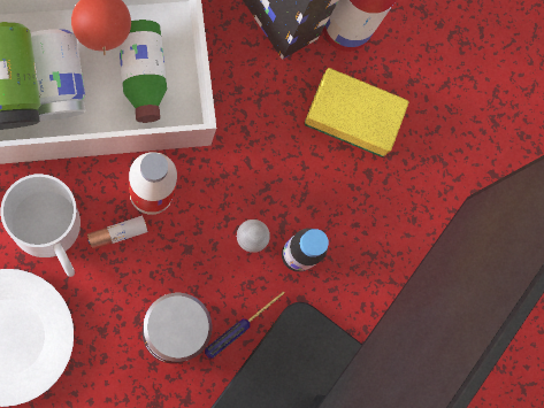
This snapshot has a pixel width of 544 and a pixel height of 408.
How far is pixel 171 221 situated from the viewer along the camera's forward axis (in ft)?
3.403

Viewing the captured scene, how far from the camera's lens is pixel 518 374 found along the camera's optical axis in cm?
106.9

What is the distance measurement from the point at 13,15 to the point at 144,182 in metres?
0.312

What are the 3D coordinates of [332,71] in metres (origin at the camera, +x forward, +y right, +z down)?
(1.075, 0.076, -0.165)

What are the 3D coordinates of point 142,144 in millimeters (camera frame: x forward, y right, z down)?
(1017, -157, -72)

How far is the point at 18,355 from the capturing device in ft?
3.187

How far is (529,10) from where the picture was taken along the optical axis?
1.175m

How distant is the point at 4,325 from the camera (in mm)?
975

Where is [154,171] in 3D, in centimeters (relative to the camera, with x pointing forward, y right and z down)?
(90.9, -12.6, -3.5)

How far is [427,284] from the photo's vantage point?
86.0 centimetres

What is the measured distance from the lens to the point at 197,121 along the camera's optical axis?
1066 mm

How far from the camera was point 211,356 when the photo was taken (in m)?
0.999

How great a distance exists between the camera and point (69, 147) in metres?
0.989

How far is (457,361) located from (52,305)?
53.5cm
